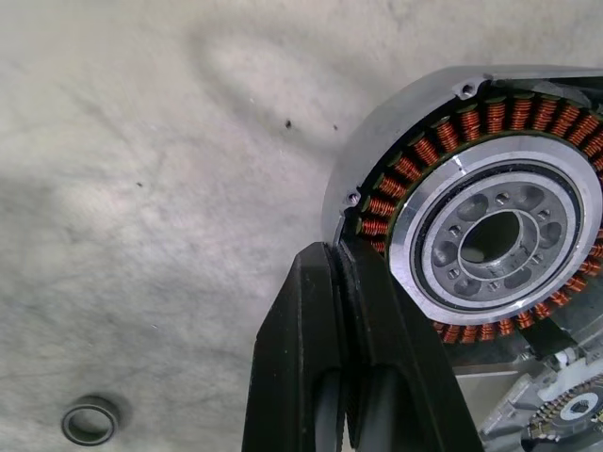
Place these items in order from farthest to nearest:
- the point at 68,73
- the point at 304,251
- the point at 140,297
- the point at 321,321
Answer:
the point at 140,297 > the point at 68,73 > the point at 304,251 > the point at 321,321

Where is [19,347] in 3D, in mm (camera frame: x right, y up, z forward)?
(-105, -46, 140)

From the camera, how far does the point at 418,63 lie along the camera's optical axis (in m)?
0.12

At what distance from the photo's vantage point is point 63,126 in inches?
4.53

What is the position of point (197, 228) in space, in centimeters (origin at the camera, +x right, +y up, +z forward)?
(-3.5, -0.1, 13.1)

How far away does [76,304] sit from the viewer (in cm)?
13.6

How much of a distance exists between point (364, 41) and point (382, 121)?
3.6 cm

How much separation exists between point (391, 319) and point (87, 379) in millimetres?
136

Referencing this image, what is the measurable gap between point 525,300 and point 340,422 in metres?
0.08

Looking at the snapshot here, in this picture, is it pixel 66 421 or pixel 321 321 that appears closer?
pixel 321 321

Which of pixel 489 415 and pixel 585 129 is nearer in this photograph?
pixel 585 129

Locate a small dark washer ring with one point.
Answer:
(90, 421)

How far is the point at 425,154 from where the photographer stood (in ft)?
0.29

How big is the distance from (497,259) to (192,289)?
0.10 meters

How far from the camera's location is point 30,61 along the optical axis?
0.11 m

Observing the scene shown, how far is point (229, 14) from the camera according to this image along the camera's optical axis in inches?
4.25

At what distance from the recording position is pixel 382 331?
0.06 m

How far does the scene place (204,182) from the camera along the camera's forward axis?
12.5 centimetres
